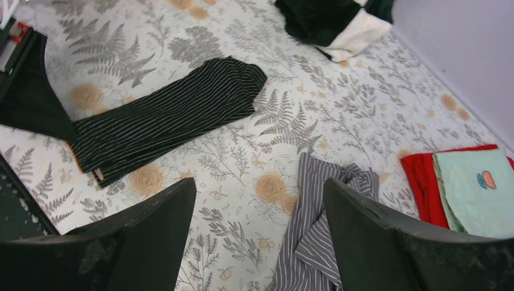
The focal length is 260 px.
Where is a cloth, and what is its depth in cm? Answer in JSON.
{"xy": [127, 136], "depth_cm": 33.5}
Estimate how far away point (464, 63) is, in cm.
54.5
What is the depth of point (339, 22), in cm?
43.9
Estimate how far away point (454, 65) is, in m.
0.559
